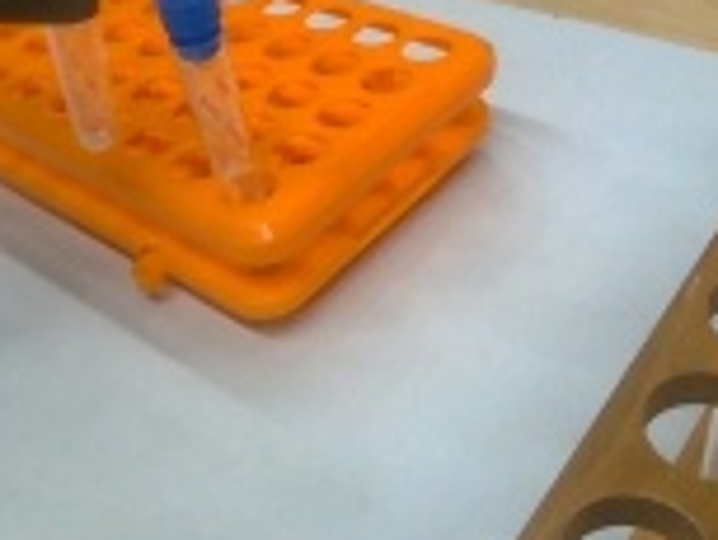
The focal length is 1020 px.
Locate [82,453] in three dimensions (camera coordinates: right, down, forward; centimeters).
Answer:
(-8.0, 5.3, 29.6)

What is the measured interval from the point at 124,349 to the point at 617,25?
279 mm

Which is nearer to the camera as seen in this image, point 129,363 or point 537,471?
point 537,471

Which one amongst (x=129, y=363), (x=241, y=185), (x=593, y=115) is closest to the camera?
(x=241, y=185)

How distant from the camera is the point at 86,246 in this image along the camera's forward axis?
365 mm

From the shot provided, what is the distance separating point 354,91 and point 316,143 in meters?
0.028

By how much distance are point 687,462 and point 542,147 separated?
14.9cm

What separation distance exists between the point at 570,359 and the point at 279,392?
85mm

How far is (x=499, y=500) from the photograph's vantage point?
10.68 inches

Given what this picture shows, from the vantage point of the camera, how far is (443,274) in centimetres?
33.4

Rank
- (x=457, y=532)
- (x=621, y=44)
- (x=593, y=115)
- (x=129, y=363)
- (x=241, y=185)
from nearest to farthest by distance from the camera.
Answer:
(x=457, y=532)
(x=241, y=185)
(x=129, y=363)
(x=593, y=115)
(x=621, y=44)

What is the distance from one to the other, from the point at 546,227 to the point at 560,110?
68mm

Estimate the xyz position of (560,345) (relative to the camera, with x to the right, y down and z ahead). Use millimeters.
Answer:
(59, 21, 307)

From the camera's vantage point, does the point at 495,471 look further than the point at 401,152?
No

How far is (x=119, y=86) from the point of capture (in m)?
0.352

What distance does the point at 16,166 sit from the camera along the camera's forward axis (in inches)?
14.48

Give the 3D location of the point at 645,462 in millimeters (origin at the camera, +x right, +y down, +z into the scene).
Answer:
(47, 31, 173)

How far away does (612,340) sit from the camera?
307mm

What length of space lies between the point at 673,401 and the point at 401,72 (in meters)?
0.180

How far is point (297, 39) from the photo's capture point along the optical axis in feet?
1.193

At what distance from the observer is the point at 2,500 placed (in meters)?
0.287

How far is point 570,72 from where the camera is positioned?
0.411 meters

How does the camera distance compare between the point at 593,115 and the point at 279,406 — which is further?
the point at 593,115
